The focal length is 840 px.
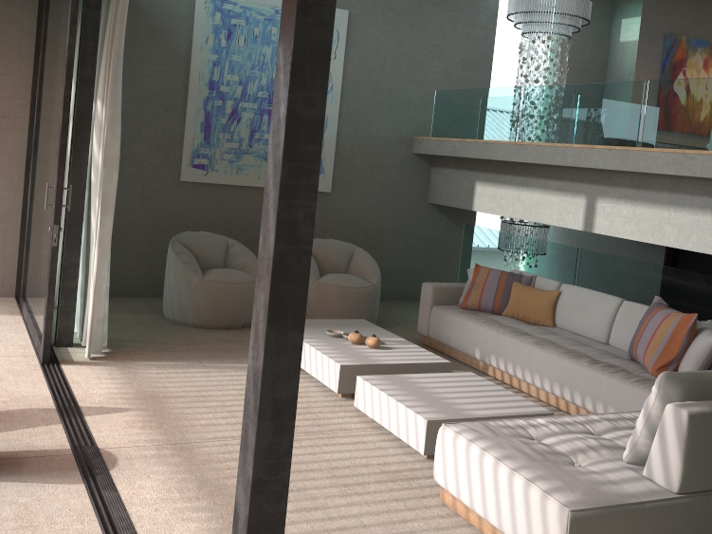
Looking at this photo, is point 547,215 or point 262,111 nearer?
point 547,215

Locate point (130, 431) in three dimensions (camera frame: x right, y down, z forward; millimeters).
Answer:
(-1278, 923, 4856)

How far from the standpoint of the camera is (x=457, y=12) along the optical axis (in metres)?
9.82

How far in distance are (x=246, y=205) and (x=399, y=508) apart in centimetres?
542

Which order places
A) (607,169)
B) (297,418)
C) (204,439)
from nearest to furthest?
(204,439) < (297,418) < (607,169)

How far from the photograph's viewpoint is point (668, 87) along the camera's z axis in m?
6.61

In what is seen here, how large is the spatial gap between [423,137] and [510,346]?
3.73m

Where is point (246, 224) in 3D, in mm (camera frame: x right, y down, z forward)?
(-1194, -467, 9105)

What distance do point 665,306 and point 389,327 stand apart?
3.11m

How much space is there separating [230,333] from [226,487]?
3.37 metres

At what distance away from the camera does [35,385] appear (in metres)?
5.57

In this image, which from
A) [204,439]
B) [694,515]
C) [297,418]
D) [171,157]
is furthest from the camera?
[171,157]

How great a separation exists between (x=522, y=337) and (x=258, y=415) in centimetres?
437

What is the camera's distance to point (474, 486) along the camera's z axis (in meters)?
3.95

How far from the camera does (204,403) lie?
5.48 metres

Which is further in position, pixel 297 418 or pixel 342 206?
pixel 342 206

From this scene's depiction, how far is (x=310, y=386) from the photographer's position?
6.10 m

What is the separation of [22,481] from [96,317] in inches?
90.0

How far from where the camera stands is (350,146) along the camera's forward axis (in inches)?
374

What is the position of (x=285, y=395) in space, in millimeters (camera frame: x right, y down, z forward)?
(-206, 377, 2508)

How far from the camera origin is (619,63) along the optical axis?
35.2 ft

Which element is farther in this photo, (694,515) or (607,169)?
(607,169)

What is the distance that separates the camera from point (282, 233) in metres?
2.42
